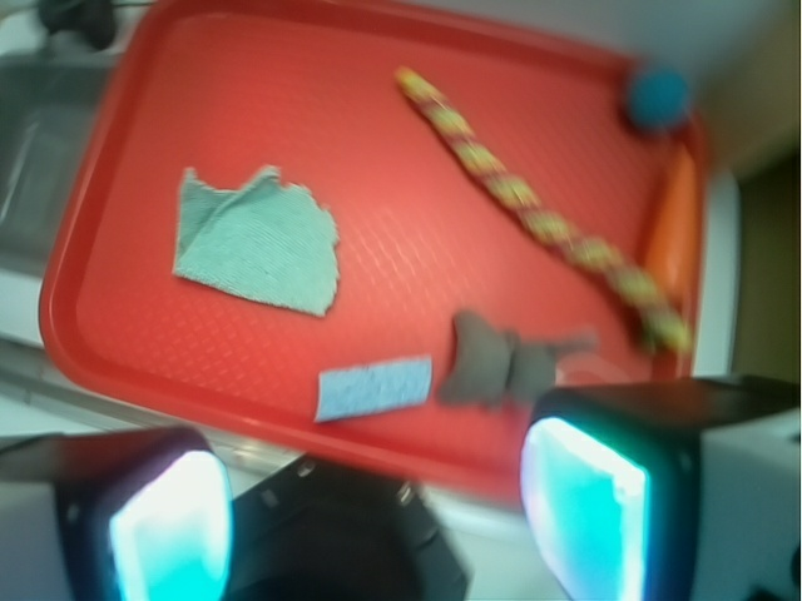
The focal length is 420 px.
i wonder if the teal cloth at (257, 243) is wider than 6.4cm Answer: Yes.
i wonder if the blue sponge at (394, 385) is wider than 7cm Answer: No.
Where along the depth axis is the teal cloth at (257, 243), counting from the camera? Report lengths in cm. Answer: 25.0
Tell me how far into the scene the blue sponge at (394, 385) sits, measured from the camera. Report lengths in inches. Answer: 9.3
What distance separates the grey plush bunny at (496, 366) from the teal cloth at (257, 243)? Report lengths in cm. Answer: 15.8
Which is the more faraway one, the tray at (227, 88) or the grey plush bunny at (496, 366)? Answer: tray
